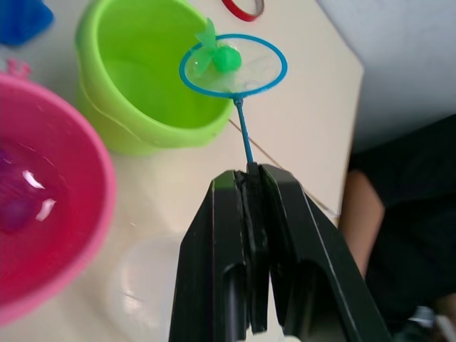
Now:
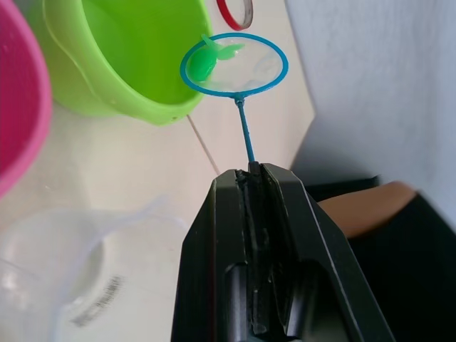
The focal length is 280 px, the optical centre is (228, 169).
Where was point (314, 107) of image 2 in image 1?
[361, 62]
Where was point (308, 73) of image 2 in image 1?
[342, 29]
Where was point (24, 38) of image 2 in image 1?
[78, 119]
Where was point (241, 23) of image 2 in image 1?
[252, 11]
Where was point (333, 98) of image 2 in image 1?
[378, 45]
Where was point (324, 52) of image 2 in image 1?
[352, 1]
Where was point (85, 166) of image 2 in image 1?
[156, 197]
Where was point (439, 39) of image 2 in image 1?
out of view
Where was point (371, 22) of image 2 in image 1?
out of view
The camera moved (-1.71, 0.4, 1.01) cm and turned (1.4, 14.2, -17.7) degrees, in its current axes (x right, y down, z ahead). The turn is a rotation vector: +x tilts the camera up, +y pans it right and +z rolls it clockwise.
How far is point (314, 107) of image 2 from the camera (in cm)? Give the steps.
In image 1: (361, 62)
Lens distortion: small
Corrected for the turn = (361, 62) rotated by (-1.4, -14.2, 17.7) degrees = (306, 110)
Parallax in x = 306 − 314 = -8 px, too small to triangulate
Estimated depth ≈ 74.2 cm
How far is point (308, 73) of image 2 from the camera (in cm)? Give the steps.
In image 1: (342, 29)
Lens distortion: small
Corrected for the turn = (342, 29) rotated by (-1.4, -14.2, 17.7) degrees = (299, 75)
Parallax in x = 299 − 308 = -9 px, too small to triangulate
Estimated depth ≈ 68.0 cm
